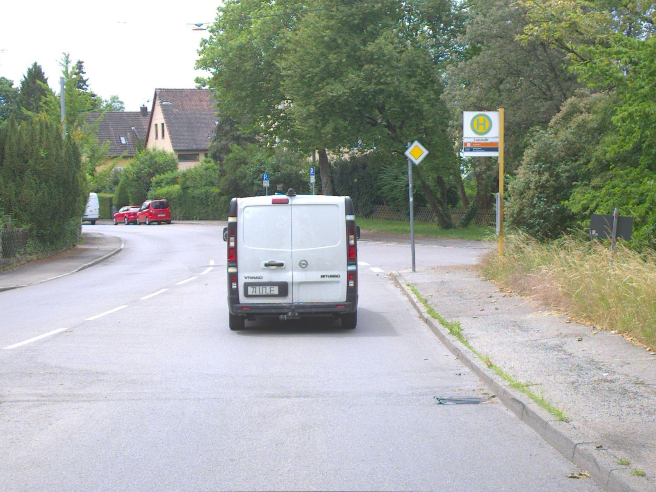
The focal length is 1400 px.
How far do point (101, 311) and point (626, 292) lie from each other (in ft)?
32.8

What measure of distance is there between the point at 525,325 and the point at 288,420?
26.6 ft

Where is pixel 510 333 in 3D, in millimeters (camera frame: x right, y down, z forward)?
(2238, 1070, 17277)

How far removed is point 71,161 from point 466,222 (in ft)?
70.1

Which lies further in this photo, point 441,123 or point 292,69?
point 292,69

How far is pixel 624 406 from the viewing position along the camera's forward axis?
34.2 ft

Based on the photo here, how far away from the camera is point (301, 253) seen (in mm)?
18865

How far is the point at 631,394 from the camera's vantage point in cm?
1125

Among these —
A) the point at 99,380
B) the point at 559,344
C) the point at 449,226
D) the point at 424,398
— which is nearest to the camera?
the point at 424,398

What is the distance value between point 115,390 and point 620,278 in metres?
7.12

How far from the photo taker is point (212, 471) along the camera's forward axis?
8837 mm

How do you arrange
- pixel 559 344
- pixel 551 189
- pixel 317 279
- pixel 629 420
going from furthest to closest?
pixel 551 189
pixel 317 279
pixel 559 344
pixel 629 420

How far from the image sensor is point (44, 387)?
44.0 ft

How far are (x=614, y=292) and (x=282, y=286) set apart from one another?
4.38m

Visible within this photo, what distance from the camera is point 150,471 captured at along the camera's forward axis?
8.79 metres

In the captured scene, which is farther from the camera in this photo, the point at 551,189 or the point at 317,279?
the point at 551,189

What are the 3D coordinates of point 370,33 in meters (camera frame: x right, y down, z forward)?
(1.71, -8.57, 57.06)

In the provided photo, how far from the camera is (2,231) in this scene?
133 feet

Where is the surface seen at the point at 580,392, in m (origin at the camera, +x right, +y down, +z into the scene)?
(2.06, 1.19, 11.49)

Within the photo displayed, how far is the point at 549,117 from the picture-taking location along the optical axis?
33407 millimetres

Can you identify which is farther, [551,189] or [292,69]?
[292,69]

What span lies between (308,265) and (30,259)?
25.5m

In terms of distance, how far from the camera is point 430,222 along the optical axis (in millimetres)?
64625
